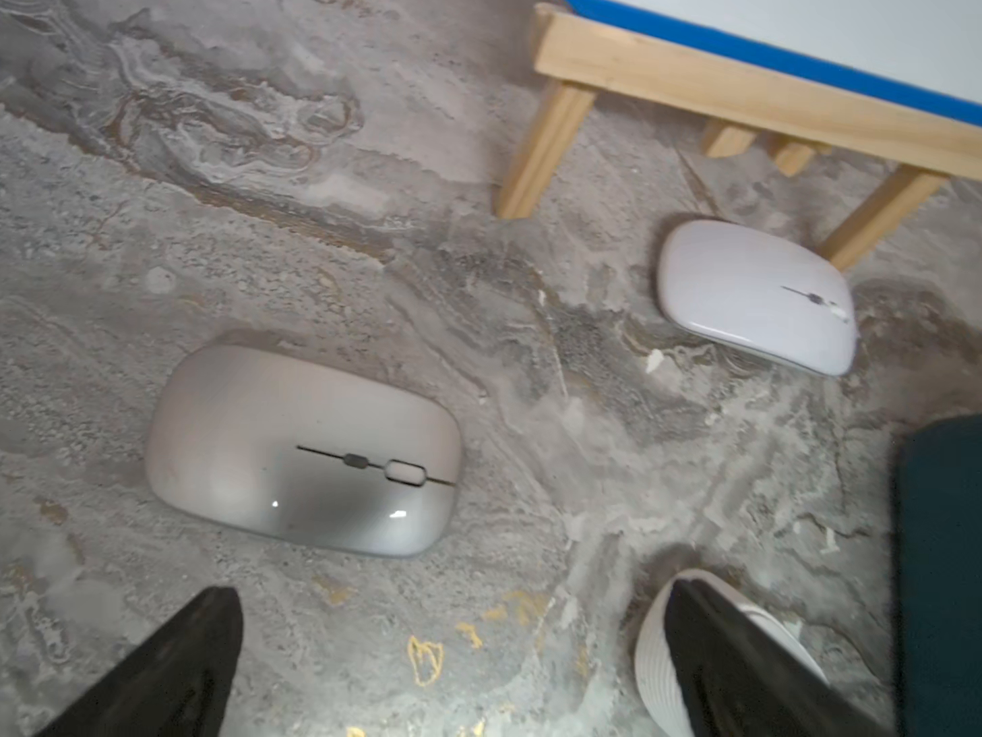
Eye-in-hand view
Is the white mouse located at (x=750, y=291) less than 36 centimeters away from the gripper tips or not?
Yes.

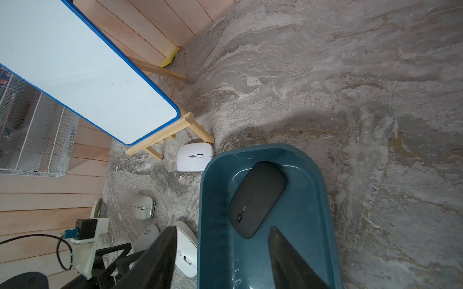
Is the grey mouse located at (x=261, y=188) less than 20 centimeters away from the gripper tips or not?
Yes.

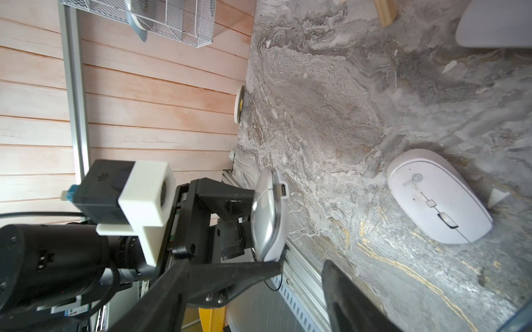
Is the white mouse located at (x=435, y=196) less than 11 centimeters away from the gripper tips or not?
No.

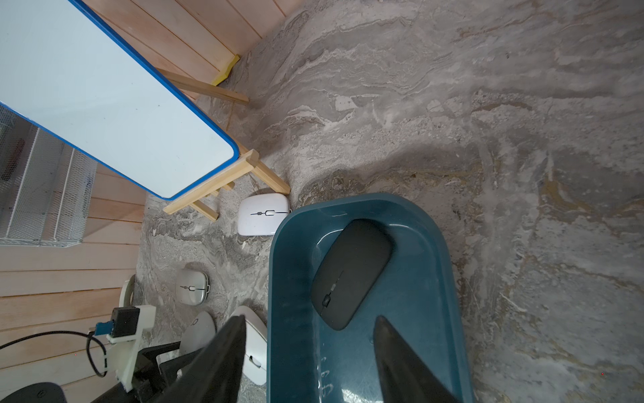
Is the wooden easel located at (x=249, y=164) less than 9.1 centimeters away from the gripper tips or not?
No.

